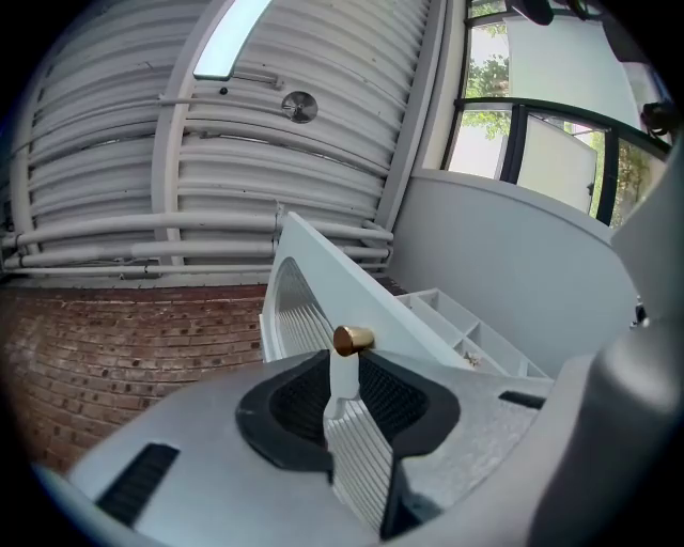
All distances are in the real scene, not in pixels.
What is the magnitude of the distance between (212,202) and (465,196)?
1.917 meters

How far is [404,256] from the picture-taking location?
1.555 metres

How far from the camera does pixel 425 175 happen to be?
126.4 cm

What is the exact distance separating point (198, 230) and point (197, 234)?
0.032m

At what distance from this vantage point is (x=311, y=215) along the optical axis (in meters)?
1.392

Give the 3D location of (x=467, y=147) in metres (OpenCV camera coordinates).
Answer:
(1.225, -1.214, 1.117)

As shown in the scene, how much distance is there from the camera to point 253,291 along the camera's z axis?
0.989m

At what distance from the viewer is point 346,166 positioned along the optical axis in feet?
4.294

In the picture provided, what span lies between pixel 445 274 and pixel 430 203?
0.633 m

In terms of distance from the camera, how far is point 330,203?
55.45 inches

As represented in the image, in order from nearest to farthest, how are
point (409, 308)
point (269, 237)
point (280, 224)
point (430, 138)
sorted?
point (409, 308), point (280, 224), point (269, 237), point (430, 138)

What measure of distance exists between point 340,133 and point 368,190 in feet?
1.954

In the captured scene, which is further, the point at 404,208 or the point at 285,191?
the point at 404,208

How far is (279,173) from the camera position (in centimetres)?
109.4

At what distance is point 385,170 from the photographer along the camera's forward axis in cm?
146.3

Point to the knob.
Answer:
[352, 341]

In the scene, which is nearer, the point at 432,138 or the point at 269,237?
the point at 269,237

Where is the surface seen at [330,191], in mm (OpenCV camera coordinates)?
(-107, -717, 1365)
